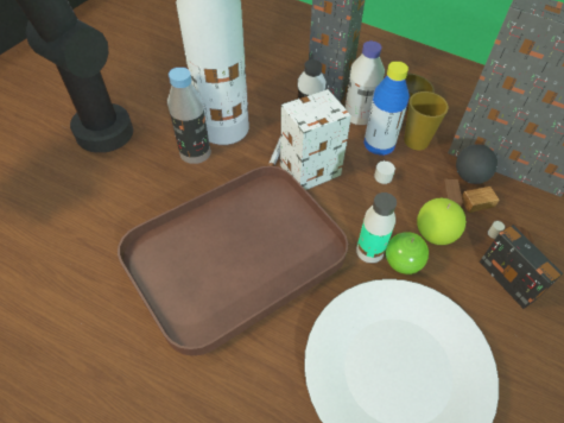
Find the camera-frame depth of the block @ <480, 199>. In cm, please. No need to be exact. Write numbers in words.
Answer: Seventy-four centimetres.
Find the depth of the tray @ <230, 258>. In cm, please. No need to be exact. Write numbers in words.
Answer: Sixty-nine centimetres.
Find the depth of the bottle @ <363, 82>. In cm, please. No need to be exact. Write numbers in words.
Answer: Eighty centimetres.
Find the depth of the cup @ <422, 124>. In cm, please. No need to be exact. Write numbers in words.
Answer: Seventy-eight centimetres.
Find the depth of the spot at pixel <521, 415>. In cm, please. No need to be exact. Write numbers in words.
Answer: Fifty-six centimetres.
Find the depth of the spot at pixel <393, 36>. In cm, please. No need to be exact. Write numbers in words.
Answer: One hundred five centimetres.
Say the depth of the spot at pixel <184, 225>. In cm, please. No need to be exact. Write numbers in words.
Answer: Seventy-two centimetres.
